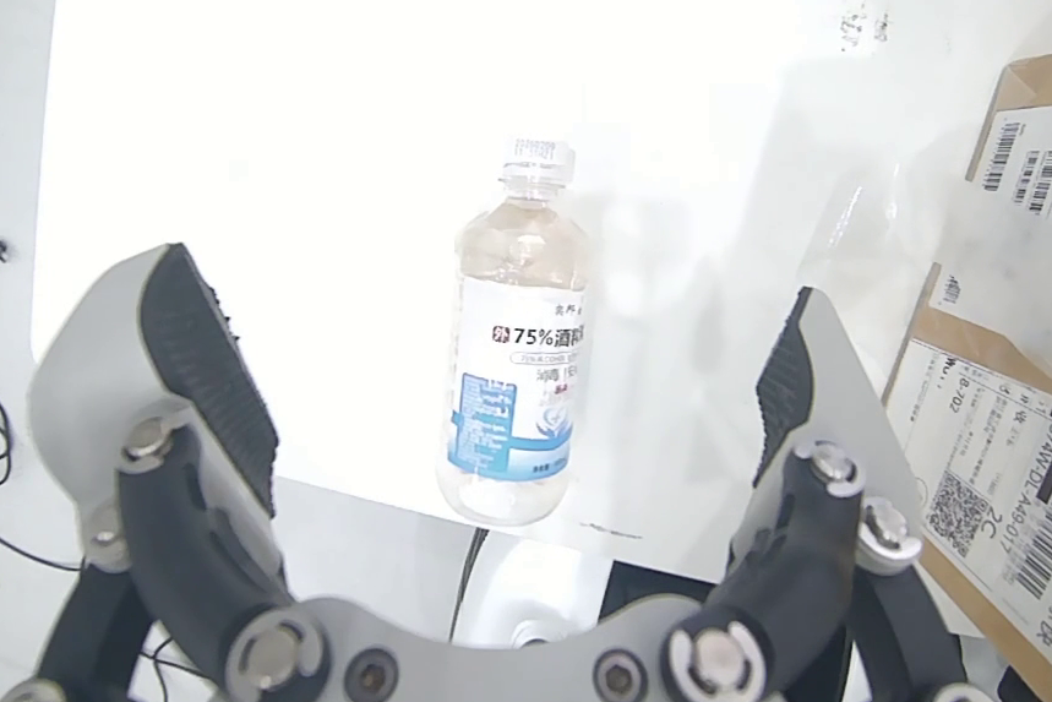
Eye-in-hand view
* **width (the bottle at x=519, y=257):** 6 cm
